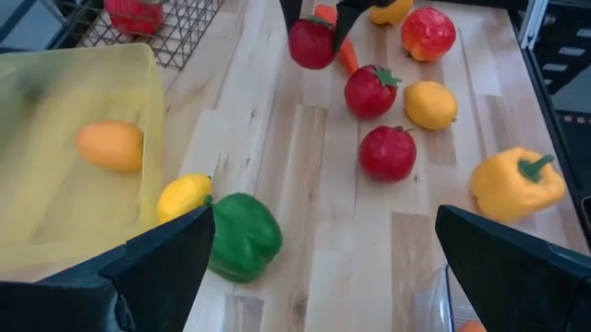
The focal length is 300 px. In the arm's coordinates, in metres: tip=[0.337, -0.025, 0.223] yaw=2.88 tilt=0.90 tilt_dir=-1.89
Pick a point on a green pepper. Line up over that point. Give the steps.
Green pepper: at (249, 238)
Where the gripper would land: (294, 305)
Error right in the picture ≈ -0.044 m
Error up in the picture ≈ 0.047 m
Picture right, in the arm's axes = (cos(yaw), sin(yaw)) = (cos(2.88), sin(2.88)) = (-0.966, 0.259)
Picture up, in the arm's axes = (-sin(yaw), cos(yaw)) = (-0.259, -0.966)
Move = error right × picture right + error up × picture up = -0.044 × (-0.966, 0.259) + 0.047 × (-0.259, -0.966) = (0.030, -0.057) m
New position = tip + move = (0.337, -0.025) + (0.030, -0.057) = (0.367, -0.082) m
Distance to move = √(0.030² + (-0.057)²) = 0.064 m
Already lined up (within 0.02 m)? 0.064 ≥ 0.02, so no
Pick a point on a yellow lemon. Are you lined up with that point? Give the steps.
Yellow lemon: at (429, 100)
Where the gripper would land: (294, 305)
Error right in the picture ≈ 0.170 m
Error up in the picture ≈ 0.234 m
Picture right, in the arm's axes = (cos(yaw), sin(yaw)) = (cos(2.88), sin(2.88)) = (-0.966, 0.259)
Picture up, in the arm's axes = (-sin(yaw), cos(yaw)) = (-0.259, -0.966)
Move = error right × picture right + error up × picture up = 0.170 × (-0.966, 0.259) + 0.234 × (-0.259, -0.966) = (-0.225, -0.182) m
New position = tip + move = (0.337, -0.025) + (-0.225, -0.182) = (0.112, -0.207) m
Distance to move = √((-0.225)² + (-0.182)²) = 0.289 m
Lined up (within 0.02 m)? 0.289 ≥ 0.02, so no
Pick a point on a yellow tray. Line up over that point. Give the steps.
Yellow tray: at (77, 207)
Where the gripper would land: (294, 305)
Error right in the picture ≈ -0.252 m
Error up in the picture ≈ 0.102 m
Picture right, in the arm's axes = (cos(yaw), sin(yaw)) = (cos(2.88), sin(2.88)) = (-0.966, 0.259)
Picture up, in the arm's axes = (-sin(yaw), cos(yaw)) = (-0.259, -0.966)
Move = error right × picture right + error up × picture up = -0.252 × (-0.966, 0.259) + 0.102 × (-0.259, -0.966) = (0.217, -0.164) m
New position = tip + move = (0.337, -0.025) + (0.217, -0.164) = (0.554, -0.189) m
Distance to move = √(0.217² + (-0.164)²) = 0.272 m
Already lined up (within 0.02 m)? 0.272 ≥ 0.02, so no
